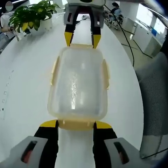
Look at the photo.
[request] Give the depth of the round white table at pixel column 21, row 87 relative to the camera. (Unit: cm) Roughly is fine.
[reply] Roughly 22 centimeters from the viewpoint.
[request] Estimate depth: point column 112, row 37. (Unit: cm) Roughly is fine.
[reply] That's 38 centimeters.
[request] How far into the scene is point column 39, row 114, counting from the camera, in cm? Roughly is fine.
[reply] Roughly 18 centimeters.
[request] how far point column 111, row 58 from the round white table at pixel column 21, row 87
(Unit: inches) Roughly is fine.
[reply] That's roughly 15 inches.
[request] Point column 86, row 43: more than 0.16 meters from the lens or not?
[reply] yes
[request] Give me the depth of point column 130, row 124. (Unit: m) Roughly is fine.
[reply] I'd say 0.18 meters.
